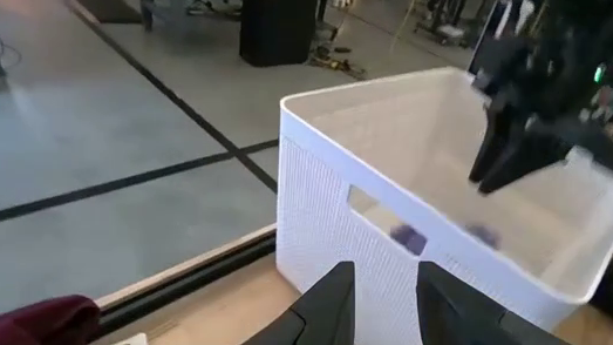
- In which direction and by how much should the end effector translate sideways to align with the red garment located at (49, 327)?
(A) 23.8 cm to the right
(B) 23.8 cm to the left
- B
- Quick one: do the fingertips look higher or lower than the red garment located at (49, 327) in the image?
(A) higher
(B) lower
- A
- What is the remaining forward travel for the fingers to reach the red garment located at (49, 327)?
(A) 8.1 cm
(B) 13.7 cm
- B
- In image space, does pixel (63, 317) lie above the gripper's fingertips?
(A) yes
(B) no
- B
